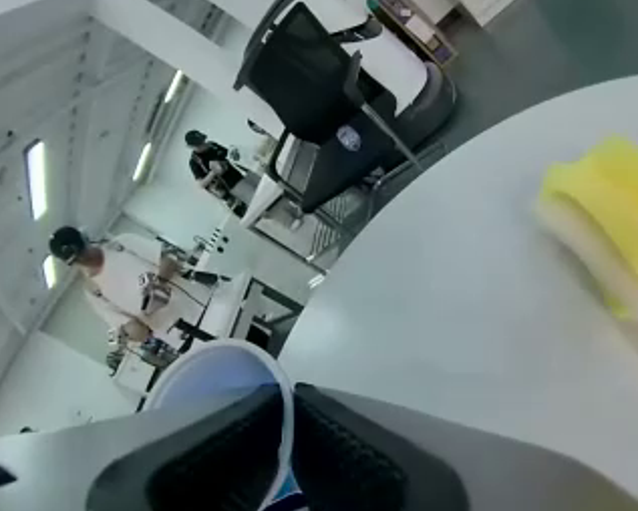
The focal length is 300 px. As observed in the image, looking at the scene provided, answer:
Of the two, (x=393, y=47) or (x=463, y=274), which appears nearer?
(x=463, y=274)

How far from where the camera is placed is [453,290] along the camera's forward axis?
0.677 ft

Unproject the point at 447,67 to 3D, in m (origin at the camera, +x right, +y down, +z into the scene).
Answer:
(0.870, -1.220, 1.730)

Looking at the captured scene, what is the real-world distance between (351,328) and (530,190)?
0.597 ft

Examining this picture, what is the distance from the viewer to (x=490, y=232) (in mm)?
201

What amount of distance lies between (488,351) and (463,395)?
0.029m

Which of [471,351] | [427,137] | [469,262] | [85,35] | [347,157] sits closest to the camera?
[471,351]

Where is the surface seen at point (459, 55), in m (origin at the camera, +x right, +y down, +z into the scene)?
(0.944, -1.285, 1.673)

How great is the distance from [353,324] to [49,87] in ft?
10.453

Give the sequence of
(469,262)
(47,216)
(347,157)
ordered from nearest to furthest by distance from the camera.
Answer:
(469,262)
(347,157)
(47,216)

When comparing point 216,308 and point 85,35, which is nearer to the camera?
point 216,308

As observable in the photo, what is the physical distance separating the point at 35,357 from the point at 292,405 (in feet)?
19.518

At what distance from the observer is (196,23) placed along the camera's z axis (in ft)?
11.434

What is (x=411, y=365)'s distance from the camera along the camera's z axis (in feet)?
0.673

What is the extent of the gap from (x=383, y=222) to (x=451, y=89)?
1516 mm

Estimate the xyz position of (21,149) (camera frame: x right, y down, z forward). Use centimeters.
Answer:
(-267.9, -93.3, 191.1)

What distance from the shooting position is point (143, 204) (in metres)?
4.479

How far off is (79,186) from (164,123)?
5.767 ft

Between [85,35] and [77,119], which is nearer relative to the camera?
[85,35]

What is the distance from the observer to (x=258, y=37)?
1239mm

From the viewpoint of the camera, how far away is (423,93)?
137.2 centimetres

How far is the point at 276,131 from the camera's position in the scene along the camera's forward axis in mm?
2004

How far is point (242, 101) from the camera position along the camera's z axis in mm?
1859
